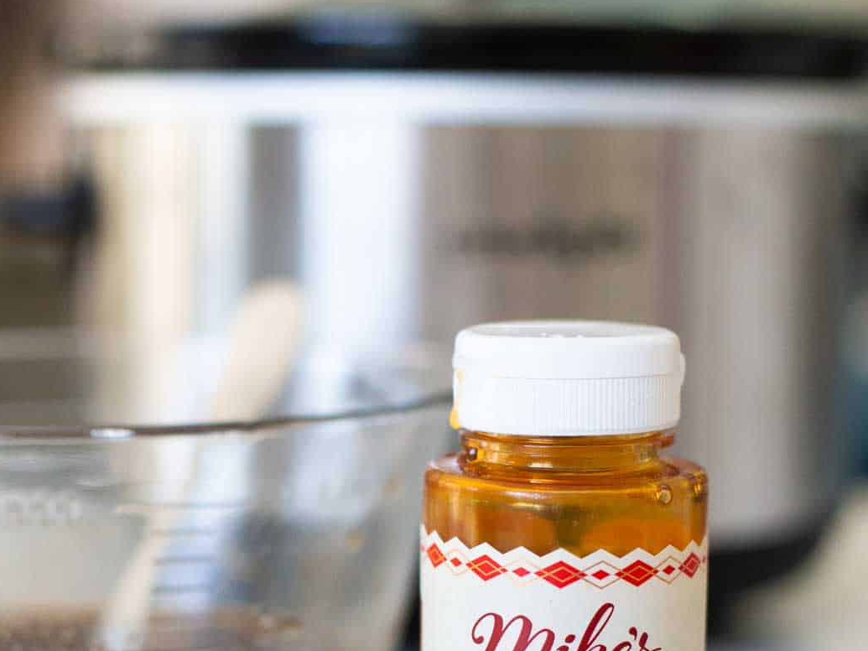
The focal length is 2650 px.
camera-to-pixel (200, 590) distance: 23.9 in
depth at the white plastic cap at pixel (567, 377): 19.4 in
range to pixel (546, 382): 19.4 in
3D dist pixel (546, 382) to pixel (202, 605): 5.6 in
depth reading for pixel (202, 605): 23.9 in
